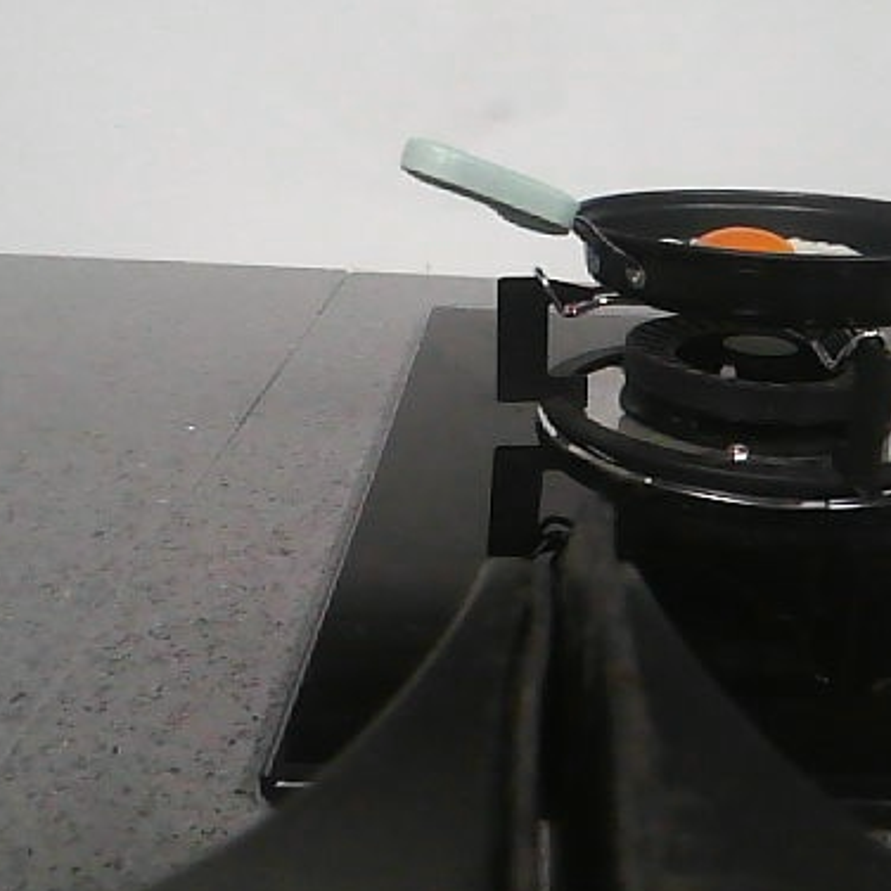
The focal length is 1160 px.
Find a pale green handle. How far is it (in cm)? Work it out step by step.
Location: (486, 178)
Endpoints: (404, 153), (571, 220)
Span in pixels = √((571 − 404)² + (220 − 153)²) = 180 px
Real span ≈ 6.1 cm
Distance = focal length × real span / span in pixels = 1160 × 6.1 / 180 = 39.3 cm
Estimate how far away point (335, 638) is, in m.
0.313
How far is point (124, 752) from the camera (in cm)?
26.7
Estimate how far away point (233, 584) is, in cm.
34.3
